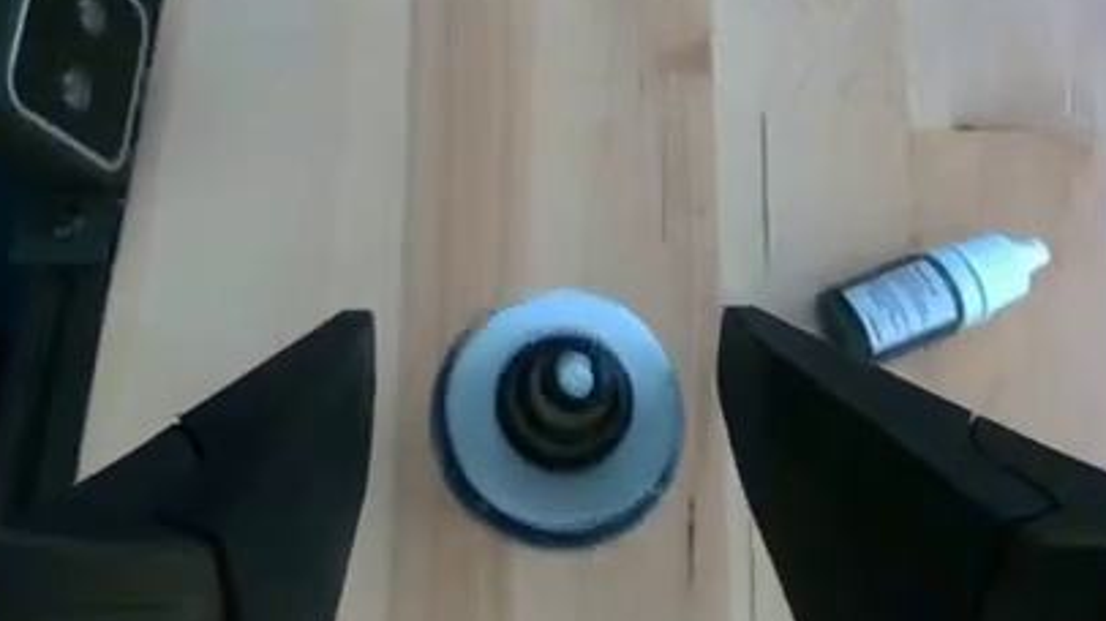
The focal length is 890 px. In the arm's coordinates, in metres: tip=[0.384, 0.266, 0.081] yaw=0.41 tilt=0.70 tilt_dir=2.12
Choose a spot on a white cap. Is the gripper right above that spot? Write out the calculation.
White cap: pixel (992, 262)
Going straight down, the gripper lands at: (570, 359)
Error right in the picture ≈ 0.087 m
Error up in the picture ≈ 0.031 m
Picture right, in the arm's axes = (cos(yaw), sin(yaw)) = (cos(0.41), sin(0.41)) = (0.917, 0.399)
Picture up, in the arm's axes = (-sin(yaw), cos(yaw)) = (-0.399, 0.917)
Move = error right × picture right + error up × picture up = 0.087 × (0.917, 0.399) + 0.031 × (-0.399, 0.917) = (0.067, 0.063) m
Target = tip + move = (0.384, 0.266) + (0.067, 0.063) = (0.451, 0.329) m
Length of the move = √(0.067² + 0.063²) = 0.092 m
Lined up (within 0.02 m)? 0.092 ≥ 0.02, so no
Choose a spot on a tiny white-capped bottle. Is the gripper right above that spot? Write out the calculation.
Tiny white-capped bottle: pixel (933, 292)
Going straight down, the gripper lands at: (570, 359)
Error right in the picture ≈ 0.072 m
Error up in the picture ≈ 0.025 m
Picture right, in the arm's axes = (cos(yaw), sin(yaw)) = (cos(0.41), sin(0.41)) = (0.917, 0.399)
Picture up, in the arm's axes = (-sin(yaw), cos(yaw)) = (-0.399, 0.917)
Move = error right × picture right + error up × picture up = 0.072 × (0.917, 0.399) + 0.025 × (-0.399, 0.917) = (0.056, 0.052) m
Target = tip + move = (0.384, 0.266) + (0.056, 0.052) = (0.440, 0.318) m
Length of the move = √(0.056² + 0.052²) = 0.076 m
Lined up (within 0.02 m)? 0.076 ≥ 0.02, so no
